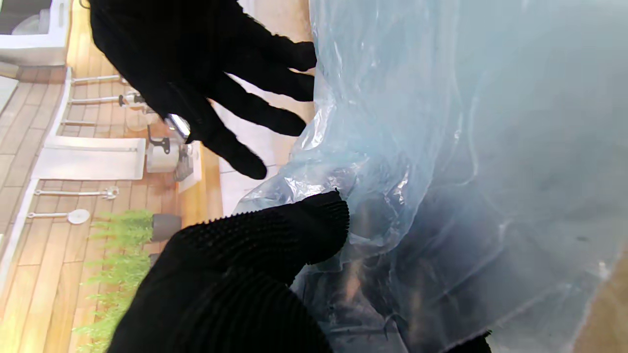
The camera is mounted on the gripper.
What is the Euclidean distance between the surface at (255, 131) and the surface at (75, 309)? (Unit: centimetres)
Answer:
46.9
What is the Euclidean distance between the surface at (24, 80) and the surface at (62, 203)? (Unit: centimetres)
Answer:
35.4
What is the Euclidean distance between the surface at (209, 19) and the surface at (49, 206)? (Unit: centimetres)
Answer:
50.6
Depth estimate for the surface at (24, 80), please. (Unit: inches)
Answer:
23.3
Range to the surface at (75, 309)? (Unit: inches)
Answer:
15.4
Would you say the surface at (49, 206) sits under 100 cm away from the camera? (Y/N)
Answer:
Y.
